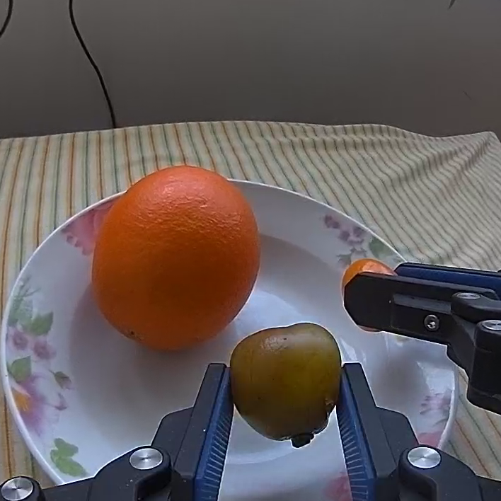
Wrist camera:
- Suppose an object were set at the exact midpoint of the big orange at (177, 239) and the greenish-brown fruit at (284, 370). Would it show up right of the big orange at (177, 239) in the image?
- yes
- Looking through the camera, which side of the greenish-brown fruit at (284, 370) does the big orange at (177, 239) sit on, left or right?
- left
